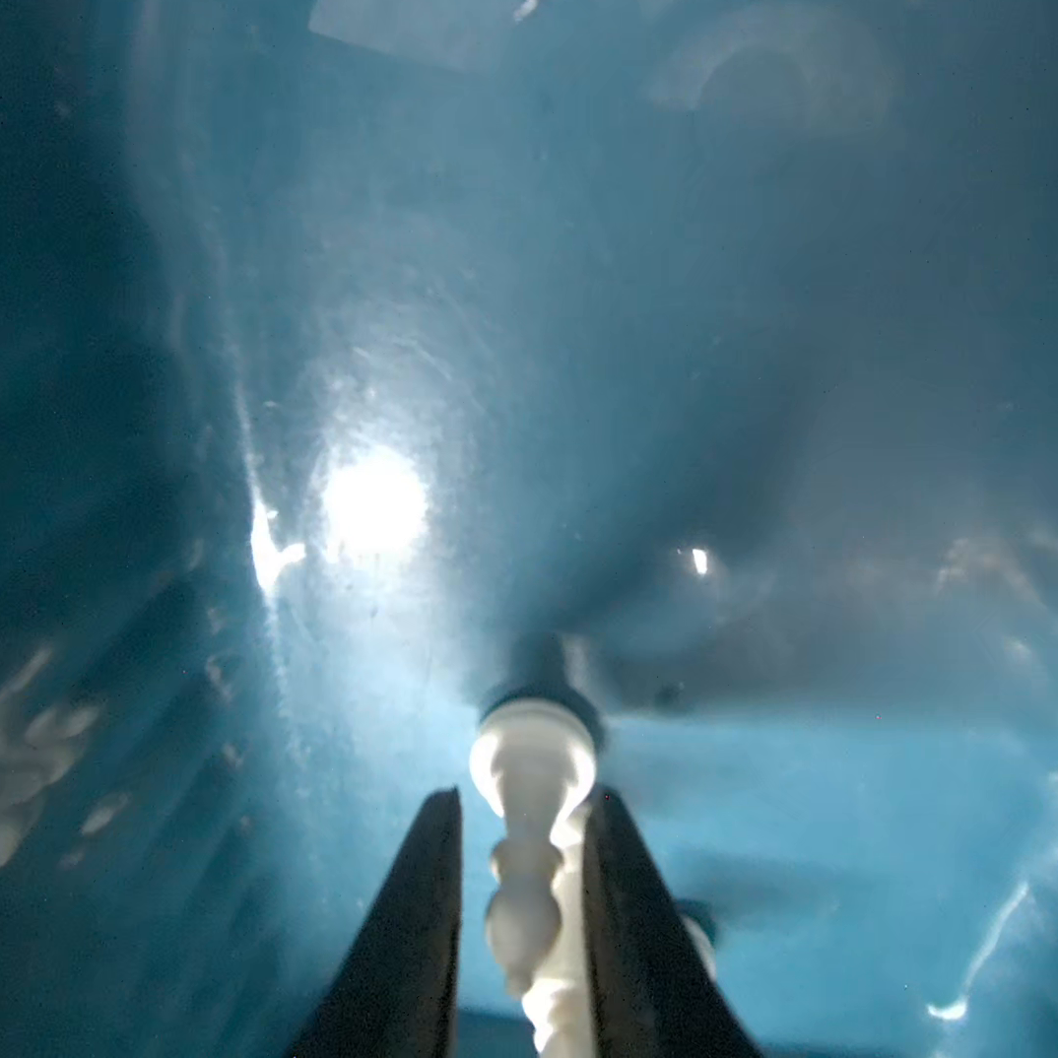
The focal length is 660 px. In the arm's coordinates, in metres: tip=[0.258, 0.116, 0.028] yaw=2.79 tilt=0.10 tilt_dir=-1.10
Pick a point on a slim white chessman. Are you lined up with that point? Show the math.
Slim white chessman: pixel (535, 760)
Spot straight below the gripper: (518, 830)
Error right in the image ≈ 0.002 m
Error up in the image ≈ 0.004 m
Image right, in the arm's axes = (cos(yaw), sin(yaw)) = (cos(2.79), sin(2.79)) = (-0.939, 0.344)
Image up, in the arm's axes = (-sin(yaw), cos(yaw)) = (-0.344, -0.939)
Move = error right × image right + error up × image up = 0.002 × (-0.939, 0.344) + 0.004 × (-0.344, -0.939) = (-0.003, -0.003) m
New position = tip + move = (0.258, 0.116) + (-0.003, -0.003) = (0.255, 0.113) m
Distance to move = √((-0.003)² + (-0.003)²) = 0.004 m
Lined up (within 0.02 m)? 0.004 < 0.02, so yes
